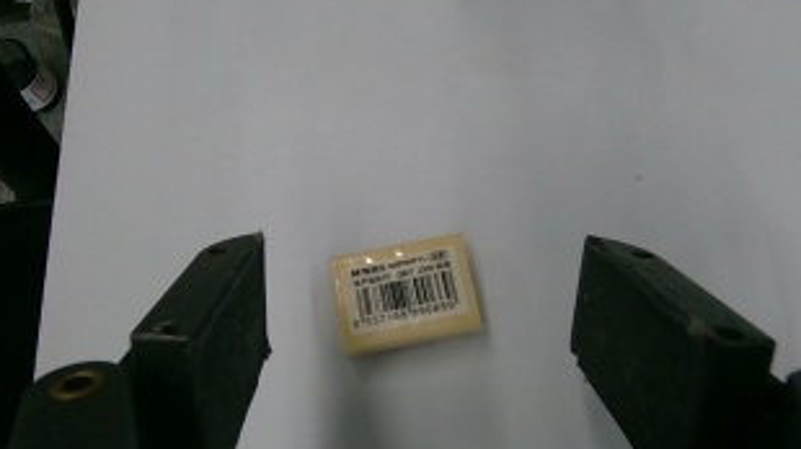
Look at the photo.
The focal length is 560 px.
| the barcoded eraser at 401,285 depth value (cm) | 13.0 |
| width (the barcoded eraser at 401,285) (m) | 0.031 |
